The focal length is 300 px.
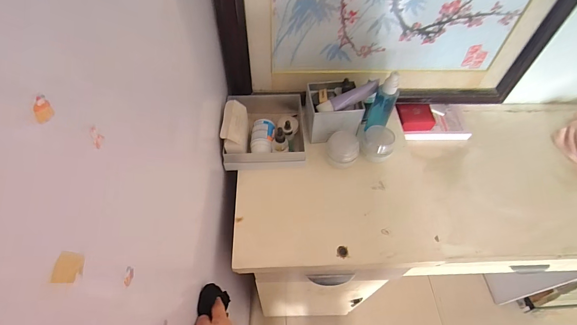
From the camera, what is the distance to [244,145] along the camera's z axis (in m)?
0.603

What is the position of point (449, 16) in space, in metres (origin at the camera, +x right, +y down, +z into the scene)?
(0.306, -0.277, 0.577)

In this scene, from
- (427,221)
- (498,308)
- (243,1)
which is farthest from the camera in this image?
(498,308)

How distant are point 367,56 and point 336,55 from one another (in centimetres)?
6.7

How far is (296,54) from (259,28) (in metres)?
0.096

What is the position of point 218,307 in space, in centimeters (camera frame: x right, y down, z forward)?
(-10.3, 21.4, 44.8)

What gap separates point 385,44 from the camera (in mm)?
620

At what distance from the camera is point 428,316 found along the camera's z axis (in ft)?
3.869

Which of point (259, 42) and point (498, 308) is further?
point (498, 308)

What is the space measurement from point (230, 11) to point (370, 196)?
43.8 centimetres

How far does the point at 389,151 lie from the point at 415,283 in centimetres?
81.9

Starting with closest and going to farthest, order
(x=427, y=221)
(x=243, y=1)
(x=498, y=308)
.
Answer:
(x=243, y=1) < (x=427, y=221) < (x=498, y=308)

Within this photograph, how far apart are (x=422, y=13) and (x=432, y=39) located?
6.7 centimetres

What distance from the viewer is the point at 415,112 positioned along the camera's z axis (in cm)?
74.1

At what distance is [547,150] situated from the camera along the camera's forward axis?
2.549 feet

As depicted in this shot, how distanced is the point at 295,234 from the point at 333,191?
120 mm

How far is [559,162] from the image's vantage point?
0.756m

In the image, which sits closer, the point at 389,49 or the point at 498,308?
the point at 389,49

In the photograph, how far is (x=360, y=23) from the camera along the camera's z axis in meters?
0.579

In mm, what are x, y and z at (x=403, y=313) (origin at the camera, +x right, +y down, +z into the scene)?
(456, 598, 1198)

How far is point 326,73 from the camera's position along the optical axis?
664 millimetres

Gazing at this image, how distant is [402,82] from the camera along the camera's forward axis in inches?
27.10
